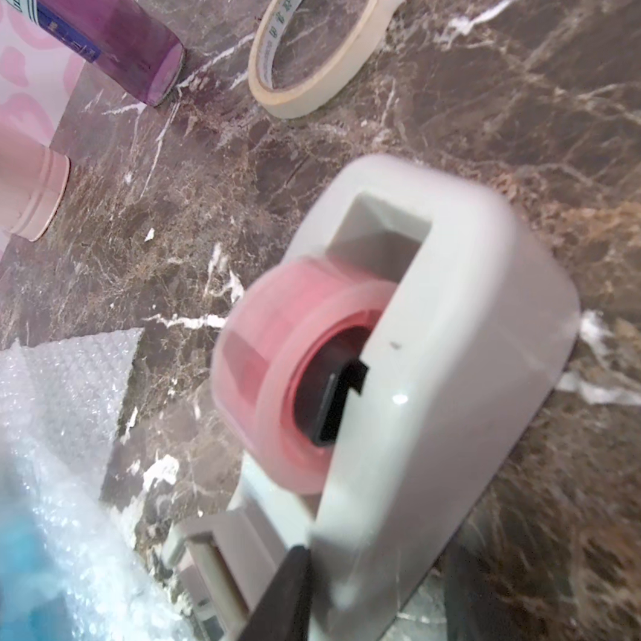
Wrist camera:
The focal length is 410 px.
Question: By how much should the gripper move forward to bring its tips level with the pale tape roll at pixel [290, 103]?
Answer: 155 mm

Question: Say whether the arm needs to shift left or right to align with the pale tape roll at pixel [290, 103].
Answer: left

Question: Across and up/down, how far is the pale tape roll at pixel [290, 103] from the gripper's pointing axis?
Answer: left 43 mm; up 94 mm

